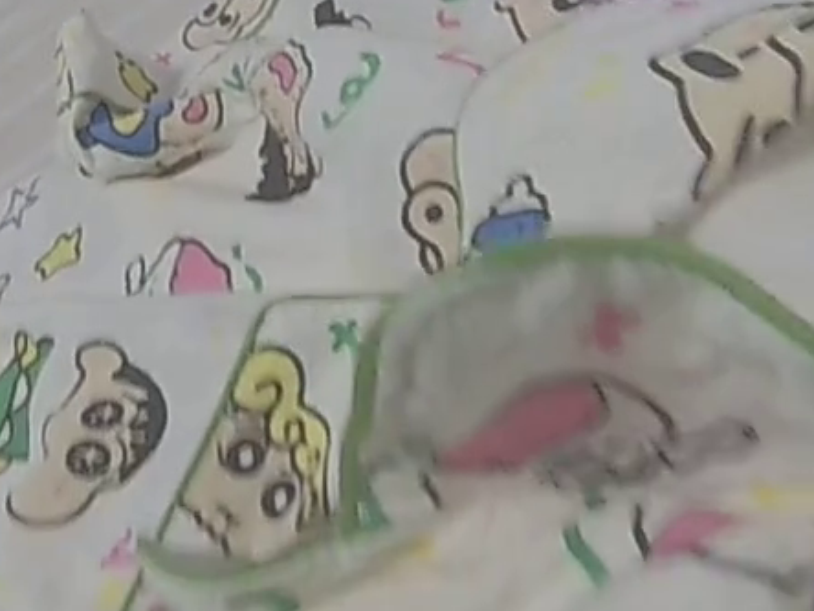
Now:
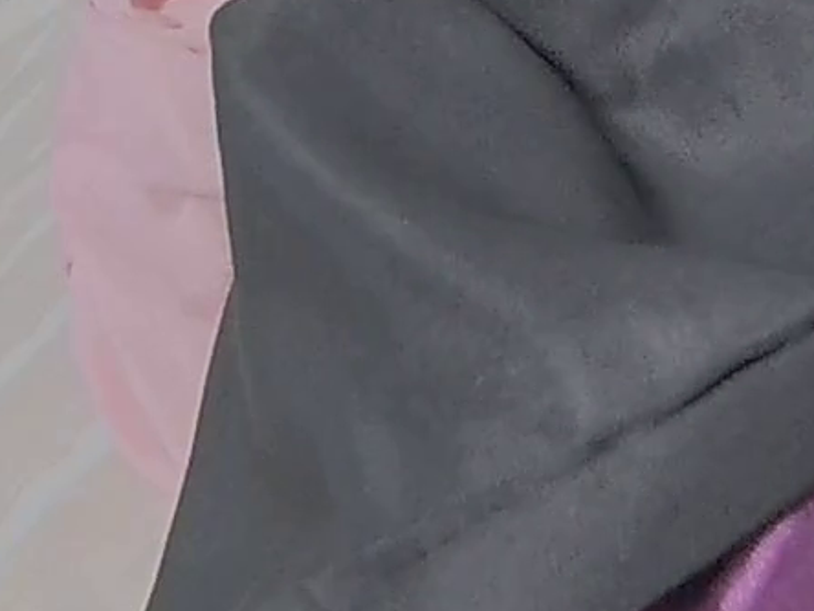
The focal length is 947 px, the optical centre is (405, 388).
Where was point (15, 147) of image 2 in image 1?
out of view
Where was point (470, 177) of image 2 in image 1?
out of view
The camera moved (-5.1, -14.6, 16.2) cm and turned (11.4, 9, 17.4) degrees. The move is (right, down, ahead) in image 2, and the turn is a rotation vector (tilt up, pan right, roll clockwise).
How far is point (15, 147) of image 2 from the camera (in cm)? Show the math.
In image 1: out of view, so can't triangulate
Depth ≈ 45.6 cm
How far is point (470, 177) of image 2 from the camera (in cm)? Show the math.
In image 1: out of view, so can't triangulate
Depth ≈ 10.9 cm
